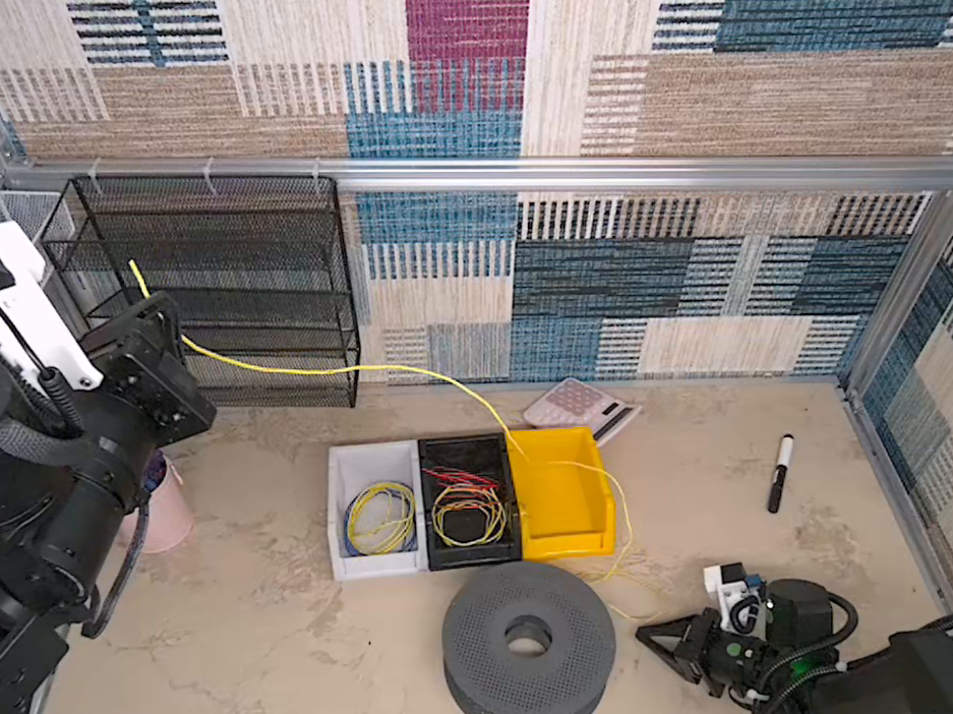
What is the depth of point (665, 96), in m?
0.928
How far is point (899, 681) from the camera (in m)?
0.584
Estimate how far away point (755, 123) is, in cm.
95.6
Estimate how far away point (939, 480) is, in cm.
108.5
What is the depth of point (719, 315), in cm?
119.8
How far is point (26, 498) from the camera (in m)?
0.325
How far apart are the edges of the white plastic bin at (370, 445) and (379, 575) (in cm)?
19.0
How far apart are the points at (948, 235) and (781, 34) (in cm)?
39.0
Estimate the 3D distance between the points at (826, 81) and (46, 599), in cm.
98.7
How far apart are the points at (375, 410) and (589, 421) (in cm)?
33.5
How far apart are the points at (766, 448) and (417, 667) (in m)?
0.623
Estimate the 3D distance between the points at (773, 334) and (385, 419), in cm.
62.7
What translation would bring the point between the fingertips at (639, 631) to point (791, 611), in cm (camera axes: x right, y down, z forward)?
11.4, -5.5, -16.2
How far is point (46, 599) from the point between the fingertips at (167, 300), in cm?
20.8
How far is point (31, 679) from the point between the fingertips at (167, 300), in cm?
24.9
